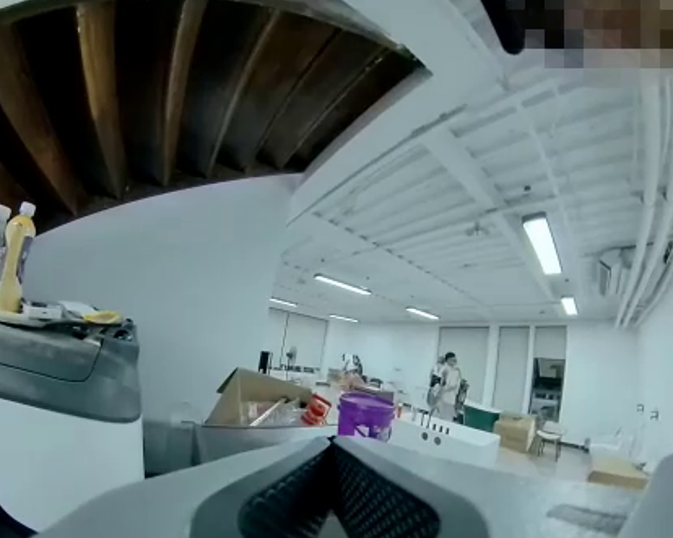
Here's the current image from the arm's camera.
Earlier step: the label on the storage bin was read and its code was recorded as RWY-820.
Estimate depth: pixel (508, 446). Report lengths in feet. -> Approx. 10.1 feet
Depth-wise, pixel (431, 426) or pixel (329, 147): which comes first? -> Pixel (329, 147)
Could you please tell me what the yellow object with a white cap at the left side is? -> It is a plastic bottle.
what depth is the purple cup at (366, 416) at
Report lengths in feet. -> Approx. 1.8 feet
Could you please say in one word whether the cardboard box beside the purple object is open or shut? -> Open
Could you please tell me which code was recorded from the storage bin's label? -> The recorded code was RWY-820.
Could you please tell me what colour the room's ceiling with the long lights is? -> White
